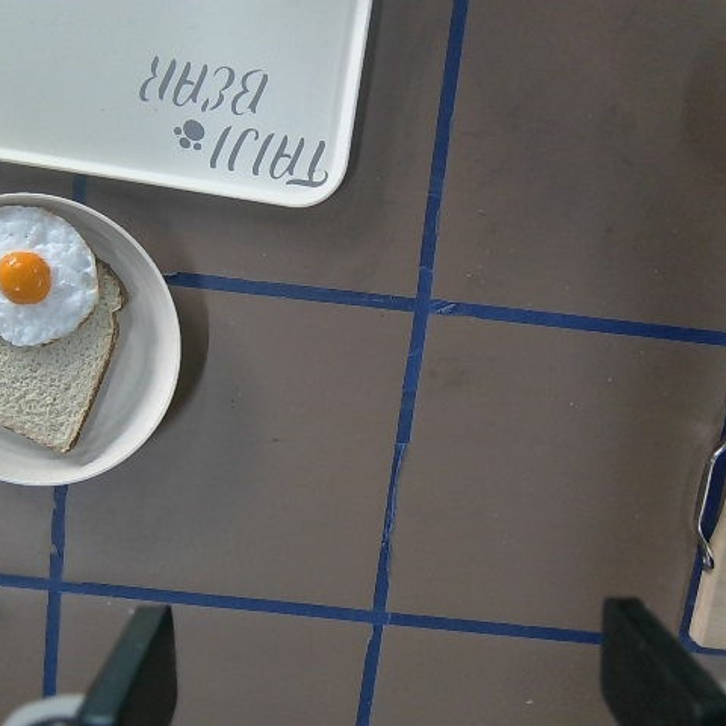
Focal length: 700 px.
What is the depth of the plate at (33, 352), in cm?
47.8
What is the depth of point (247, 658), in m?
0.54
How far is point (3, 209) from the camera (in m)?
0.46
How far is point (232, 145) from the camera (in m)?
0.48
